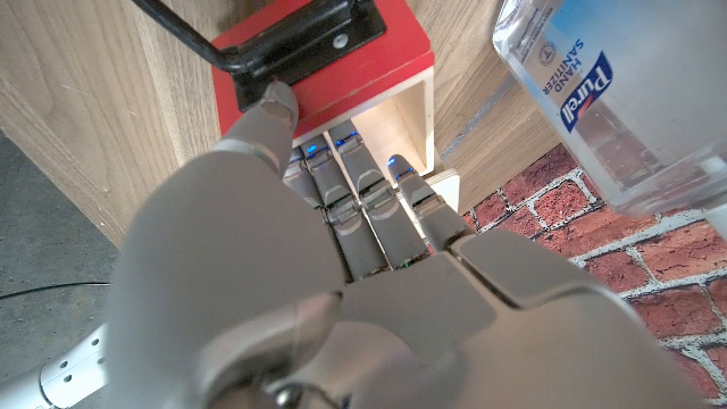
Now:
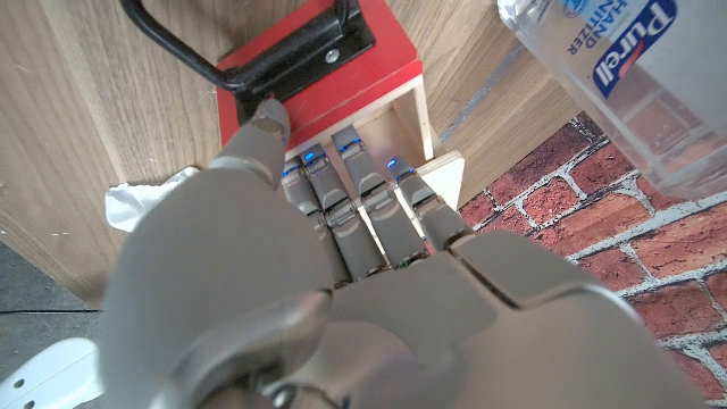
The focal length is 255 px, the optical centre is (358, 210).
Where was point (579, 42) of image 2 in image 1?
[550, 86]
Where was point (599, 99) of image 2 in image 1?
[565, 133]
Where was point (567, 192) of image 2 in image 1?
[577, 195]
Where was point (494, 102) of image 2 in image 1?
[500, 114]
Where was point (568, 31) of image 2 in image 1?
[542, 75]
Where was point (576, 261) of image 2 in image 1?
[583, 262]
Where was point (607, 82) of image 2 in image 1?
[570, 120]
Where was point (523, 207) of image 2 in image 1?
[534, 208]
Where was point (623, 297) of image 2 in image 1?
[626, 298]
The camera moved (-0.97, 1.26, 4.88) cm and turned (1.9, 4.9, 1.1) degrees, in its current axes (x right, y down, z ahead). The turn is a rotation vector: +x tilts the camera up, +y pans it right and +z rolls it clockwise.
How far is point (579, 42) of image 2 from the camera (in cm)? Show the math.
Match in image 1: (550, 86)
Lens distortion: small, but non-square pixels can throw off triangulation
Depth by eye ≈ 15.6 cm
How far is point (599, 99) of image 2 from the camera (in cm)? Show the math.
Match in image 1: (565, 133)
Lens distortion: small, but non-square pixels can throw off triangulation
Depth by eye ≈ 15.5 cm
